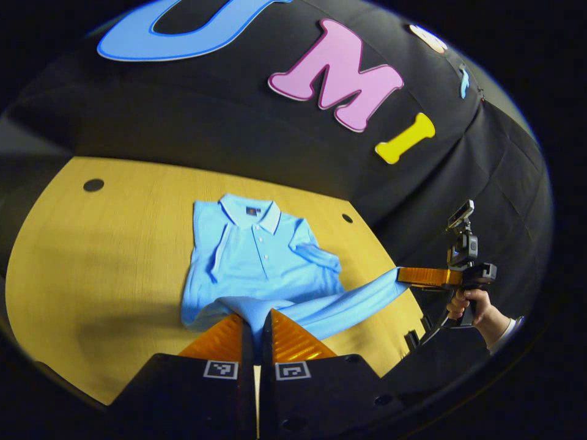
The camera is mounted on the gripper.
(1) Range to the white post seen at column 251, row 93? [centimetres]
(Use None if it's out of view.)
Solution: None
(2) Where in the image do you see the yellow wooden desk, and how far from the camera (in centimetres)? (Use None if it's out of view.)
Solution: column 114, row 256, 22.0 cm
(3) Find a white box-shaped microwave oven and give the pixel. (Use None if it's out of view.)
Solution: None
